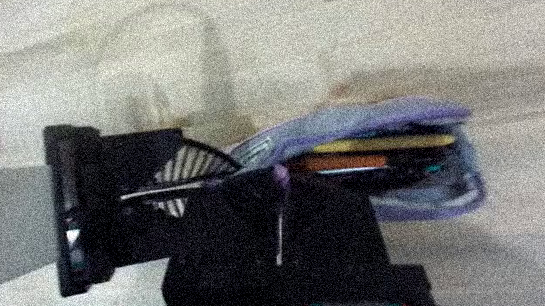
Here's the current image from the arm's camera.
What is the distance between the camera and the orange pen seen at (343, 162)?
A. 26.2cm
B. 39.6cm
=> A
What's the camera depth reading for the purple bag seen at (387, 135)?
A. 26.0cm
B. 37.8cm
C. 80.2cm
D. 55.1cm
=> A
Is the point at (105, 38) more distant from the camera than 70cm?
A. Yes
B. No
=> B
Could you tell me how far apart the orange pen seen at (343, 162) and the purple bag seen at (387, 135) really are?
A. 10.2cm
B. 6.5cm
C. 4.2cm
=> C
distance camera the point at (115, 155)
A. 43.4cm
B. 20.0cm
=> B
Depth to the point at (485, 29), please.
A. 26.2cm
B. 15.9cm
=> A
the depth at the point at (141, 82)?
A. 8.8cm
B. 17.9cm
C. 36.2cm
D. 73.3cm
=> C
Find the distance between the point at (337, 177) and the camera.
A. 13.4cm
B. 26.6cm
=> B
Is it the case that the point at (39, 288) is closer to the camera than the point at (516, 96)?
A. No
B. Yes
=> A
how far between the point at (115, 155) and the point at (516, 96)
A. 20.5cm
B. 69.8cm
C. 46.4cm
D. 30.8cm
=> D
